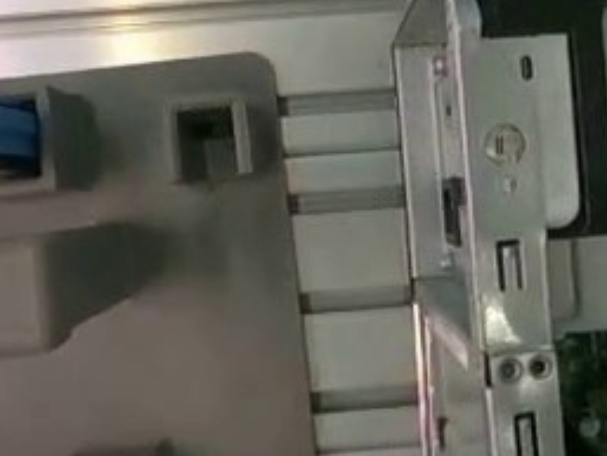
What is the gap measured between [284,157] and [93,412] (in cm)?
12.4

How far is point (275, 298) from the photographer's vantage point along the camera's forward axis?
37.4cm

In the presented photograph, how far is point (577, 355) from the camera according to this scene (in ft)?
1.183

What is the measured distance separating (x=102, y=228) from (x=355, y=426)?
0.129 meters

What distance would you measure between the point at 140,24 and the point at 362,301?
0.468 ft

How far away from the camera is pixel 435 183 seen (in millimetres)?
361

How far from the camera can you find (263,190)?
0.371 meters

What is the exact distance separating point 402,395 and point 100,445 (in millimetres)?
120

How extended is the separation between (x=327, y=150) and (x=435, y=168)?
0.045m

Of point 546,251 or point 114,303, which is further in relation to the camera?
point 114,303

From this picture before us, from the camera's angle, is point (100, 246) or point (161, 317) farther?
point (161, 317)

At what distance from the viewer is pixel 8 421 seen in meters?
0.376

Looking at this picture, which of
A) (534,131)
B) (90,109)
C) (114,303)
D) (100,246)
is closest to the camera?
(534,131)

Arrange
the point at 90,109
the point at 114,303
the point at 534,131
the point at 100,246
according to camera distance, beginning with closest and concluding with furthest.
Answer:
1. the point at 534,131
2. the point at 100,246
3. the point at 114,303
4. the point at 90,109

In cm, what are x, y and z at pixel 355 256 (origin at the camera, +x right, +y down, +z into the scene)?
(2.1, 1.1, 37.8)

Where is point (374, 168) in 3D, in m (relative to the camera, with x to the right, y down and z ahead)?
(0.029, -0.024, 0.376)

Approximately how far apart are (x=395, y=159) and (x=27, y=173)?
14.1cm

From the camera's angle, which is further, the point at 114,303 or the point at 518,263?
the point at 114,303

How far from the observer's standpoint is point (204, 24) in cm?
37.5

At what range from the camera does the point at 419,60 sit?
1.187ft

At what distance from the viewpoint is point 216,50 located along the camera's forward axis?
37.5cm

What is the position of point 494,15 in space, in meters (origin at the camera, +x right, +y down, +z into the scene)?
(0.043, -0.048, 0.205)

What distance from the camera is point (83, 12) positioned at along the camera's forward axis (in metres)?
0.376
